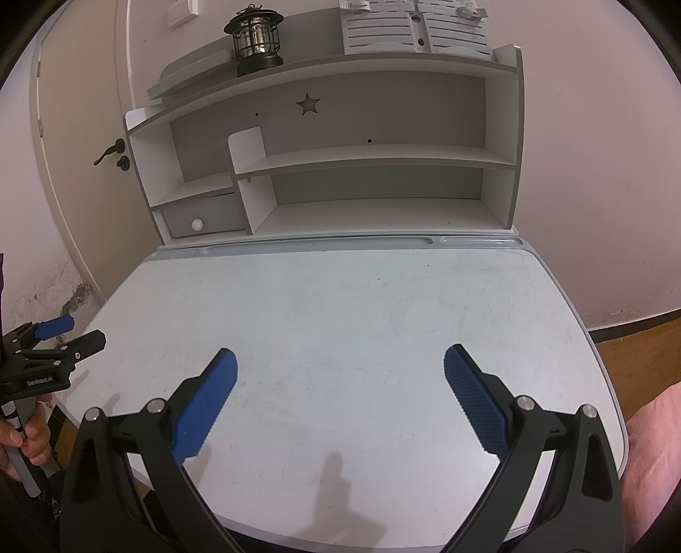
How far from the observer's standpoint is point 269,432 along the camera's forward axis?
0.597ft

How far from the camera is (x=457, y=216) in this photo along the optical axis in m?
0.438

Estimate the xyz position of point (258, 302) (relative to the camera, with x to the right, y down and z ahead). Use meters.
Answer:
(-0.102, 0.028, 0.311)

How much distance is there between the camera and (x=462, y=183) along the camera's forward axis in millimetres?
483

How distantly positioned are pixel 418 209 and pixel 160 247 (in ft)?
1.848

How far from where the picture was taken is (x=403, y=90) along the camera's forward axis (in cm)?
38.8

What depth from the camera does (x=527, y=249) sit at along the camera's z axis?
0.337 metres

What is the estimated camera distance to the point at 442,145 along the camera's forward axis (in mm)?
430

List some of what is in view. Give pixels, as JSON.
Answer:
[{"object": "white slotted box", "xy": [375, 31]}, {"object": "small crumpled silvery scrap", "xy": [470, 12]}]

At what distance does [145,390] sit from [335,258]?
305mm

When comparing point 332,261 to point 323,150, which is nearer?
point 332,261

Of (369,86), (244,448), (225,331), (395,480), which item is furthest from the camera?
(369,86)

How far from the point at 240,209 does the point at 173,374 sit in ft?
1.008

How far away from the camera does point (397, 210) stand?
47.5 cm

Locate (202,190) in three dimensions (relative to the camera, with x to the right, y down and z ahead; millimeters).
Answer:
(-268, -171, 431)

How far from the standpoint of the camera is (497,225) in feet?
1.313

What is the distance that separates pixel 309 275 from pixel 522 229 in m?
0.578

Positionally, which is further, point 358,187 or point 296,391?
point 358,187
